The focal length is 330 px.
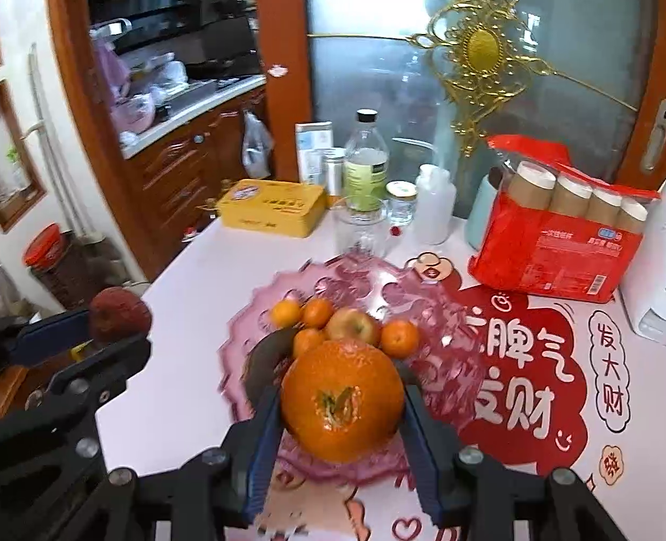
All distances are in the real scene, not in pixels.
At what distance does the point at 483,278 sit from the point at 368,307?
0.19 metres

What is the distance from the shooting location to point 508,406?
328 millimetres

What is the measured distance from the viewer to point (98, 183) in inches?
37.15

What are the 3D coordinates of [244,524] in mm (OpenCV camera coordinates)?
(-23, 61, 59)

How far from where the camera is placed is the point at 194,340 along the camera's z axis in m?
0.42

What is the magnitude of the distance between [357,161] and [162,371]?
17.17 inches

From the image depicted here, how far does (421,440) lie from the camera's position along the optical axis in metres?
0.08

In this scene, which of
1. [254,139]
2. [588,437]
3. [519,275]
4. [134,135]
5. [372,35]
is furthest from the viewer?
[254,139]

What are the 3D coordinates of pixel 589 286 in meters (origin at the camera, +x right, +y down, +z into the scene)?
(0.416, 0.012, 0.408)

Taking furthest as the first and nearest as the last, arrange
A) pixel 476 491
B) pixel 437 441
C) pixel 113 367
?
pixel 113 367 > pixel 437 441 > pixel 476 491

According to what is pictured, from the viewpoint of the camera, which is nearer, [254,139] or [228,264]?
[228,264]

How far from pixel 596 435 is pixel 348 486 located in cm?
33.1

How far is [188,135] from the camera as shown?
1.32 m

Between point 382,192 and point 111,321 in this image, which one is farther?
point 382,192

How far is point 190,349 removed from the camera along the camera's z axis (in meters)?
0.41

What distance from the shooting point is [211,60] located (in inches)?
66.78

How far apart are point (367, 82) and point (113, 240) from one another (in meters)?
1.23

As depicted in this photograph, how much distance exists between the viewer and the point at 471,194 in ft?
1.91

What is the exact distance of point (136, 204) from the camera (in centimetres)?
108.3

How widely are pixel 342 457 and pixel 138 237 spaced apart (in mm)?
1318

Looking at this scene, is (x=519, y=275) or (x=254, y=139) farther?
(x=254, y=139)

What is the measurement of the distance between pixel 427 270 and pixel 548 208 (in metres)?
0.21

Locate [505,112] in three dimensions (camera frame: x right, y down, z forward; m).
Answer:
(0.291, -0.282, 0.457)
